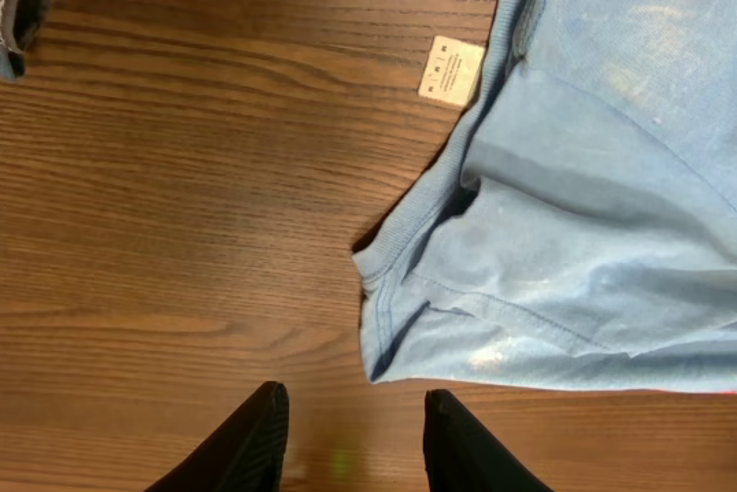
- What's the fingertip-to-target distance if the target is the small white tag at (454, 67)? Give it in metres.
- 0.159 metres from the fingertips.
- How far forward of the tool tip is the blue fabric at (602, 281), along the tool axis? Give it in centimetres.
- Around 15.7 centimetres forward.
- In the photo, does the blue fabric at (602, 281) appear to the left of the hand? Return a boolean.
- false
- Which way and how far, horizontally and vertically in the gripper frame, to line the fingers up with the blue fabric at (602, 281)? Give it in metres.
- You'd move 0.144 metres right and 0.061 metres down.
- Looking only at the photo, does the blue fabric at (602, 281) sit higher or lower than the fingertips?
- In the photo, the blue fabric at (602, 281) appears higher than the fingertips.
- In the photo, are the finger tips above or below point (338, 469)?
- The finger tips appear above point (338, 469) in the photo.
